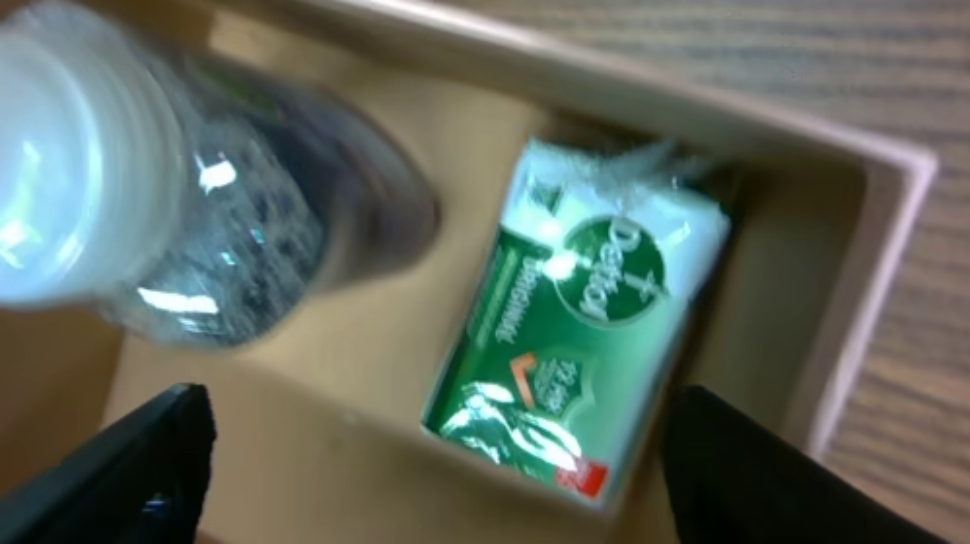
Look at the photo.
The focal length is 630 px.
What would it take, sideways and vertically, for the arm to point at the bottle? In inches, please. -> Move 1.8 in to the left and 1.5 in up to align with the bottle.
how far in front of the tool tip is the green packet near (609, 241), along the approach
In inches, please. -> Around 2.8 in to go.
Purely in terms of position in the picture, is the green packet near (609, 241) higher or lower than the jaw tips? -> The green packet near (609, 241) is higher in the picture.
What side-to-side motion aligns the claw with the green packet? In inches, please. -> 1.8 in to the right to line up with the green packet.
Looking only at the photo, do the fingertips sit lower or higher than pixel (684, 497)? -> In the photo, the fingertips appear higher than pixel (684, 497).
